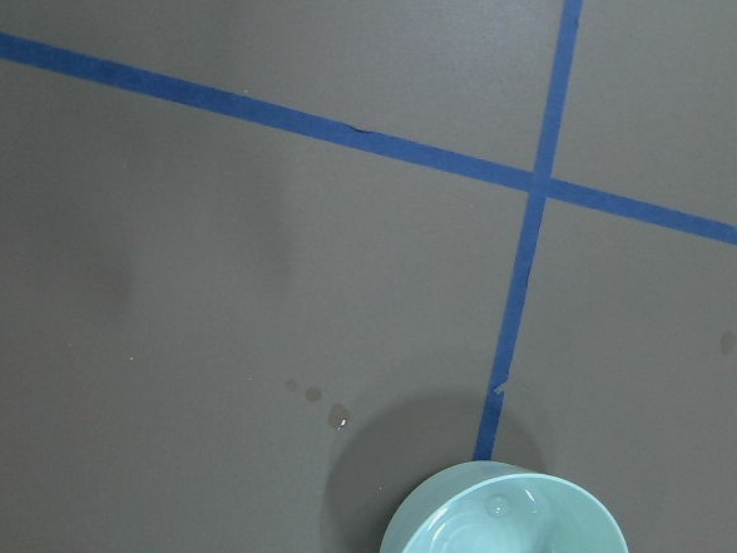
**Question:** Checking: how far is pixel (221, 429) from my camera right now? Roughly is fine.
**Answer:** 26 centimetres.

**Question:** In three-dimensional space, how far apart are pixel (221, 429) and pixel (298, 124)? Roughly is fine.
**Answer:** 14 centimetres.

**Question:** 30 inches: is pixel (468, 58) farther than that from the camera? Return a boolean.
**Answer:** False

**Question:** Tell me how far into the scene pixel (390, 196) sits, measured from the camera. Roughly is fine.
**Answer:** 27 centimetres.

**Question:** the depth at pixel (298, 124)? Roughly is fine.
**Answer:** 26 centimetres.

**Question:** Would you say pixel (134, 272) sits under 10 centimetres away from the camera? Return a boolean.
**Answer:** False

